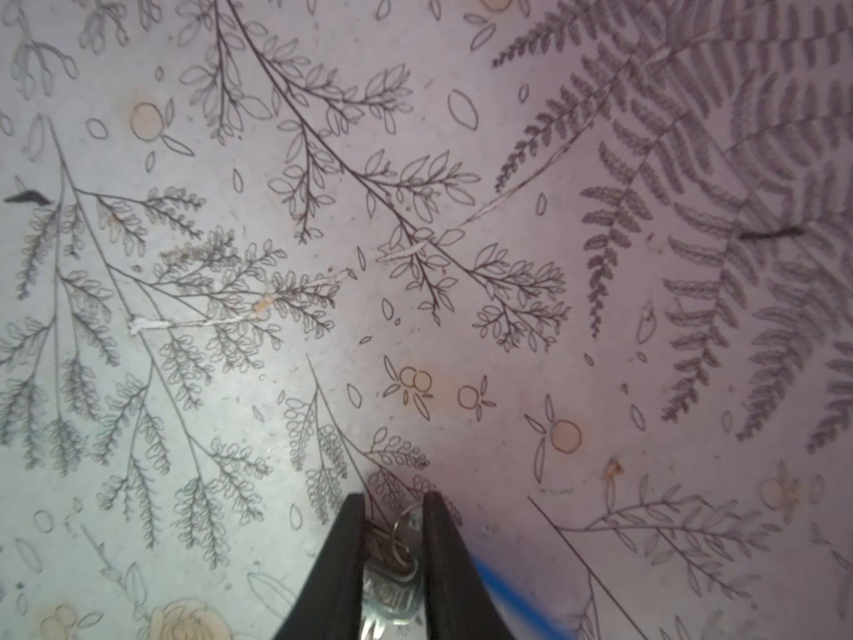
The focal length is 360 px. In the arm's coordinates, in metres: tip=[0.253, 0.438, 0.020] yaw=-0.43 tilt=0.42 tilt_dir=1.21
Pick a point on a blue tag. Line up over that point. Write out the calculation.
Blue tag: at (390, 587)
Spot straight below the gripper: (391, 506)
Offset right in the image ≈ 0.000 m
Offset up in the image ≈ -0.021 m
Image right, in the arm's axes = (cos(yaw), sin(yaw)) = (cos(-0.43), sin(-0.43)) = (0.909, -0.417)
Image up, in the arm's axes = (-sin(yaw), cos(yaw)) = (0.417, 0.909)
Move = offset right * image right + offset up * image up = 0.000 * (0.909, -0.417) + (-0.021) * (0.417, 0.909) = (-0.009, -0.019) m
Target = tip + move = (0.253, 0.438) + (-0.009, -0.019) = (0.244, 0.419) m
Distance to move = sqrt((-0.009)^2 + (-0.019)^2) = 0.021 m
Lined up to begin with (within 0.02 m)? 0.021 >= 0.02, so no
